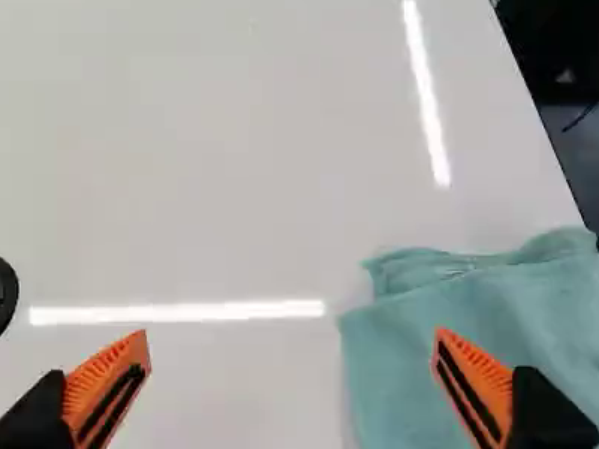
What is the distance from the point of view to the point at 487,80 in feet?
1.234

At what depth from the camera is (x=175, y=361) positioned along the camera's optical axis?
248 millimetres

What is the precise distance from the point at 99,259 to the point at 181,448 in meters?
0.159

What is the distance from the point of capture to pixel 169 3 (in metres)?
0.419

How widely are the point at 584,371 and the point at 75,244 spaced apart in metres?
0.362

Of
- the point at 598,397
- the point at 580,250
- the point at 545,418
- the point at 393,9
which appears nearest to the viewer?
the point at 545,418

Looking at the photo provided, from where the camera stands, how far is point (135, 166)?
1.057 ft

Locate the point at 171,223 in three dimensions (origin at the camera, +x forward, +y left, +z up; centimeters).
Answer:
(29.8, 10.8, 0.0)

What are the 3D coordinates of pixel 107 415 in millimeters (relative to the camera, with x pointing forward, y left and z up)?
(132, 77, -76)

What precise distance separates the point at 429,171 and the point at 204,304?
0.224 m

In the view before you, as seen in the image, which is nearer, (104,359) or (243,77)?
(104,359)

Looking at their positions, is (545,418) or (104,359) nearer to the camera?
(545,418)

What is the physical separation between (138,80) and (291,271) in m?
0.255

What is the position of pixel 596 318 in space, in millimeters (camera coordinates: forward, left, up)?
(208, -173, -55)

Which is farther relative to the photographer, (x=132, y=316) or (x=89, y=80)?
(x=89, y=80)

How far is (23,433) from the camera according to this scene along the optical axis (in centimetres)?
9.7

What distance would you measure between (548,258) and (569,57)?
1.474 m

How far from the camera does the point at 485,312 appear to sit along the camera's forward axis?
0.226 metres

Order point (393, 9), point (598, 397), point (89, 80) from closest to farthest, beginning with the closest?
point (598, 397) → point (89, 80) → point (393, 9)

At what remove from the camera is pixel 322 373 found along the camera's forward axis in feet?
0.811

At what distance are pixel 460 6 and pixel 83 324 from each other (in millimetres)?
492

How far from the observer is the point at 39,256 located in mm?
282

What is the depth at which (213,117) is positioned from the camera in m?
0.349
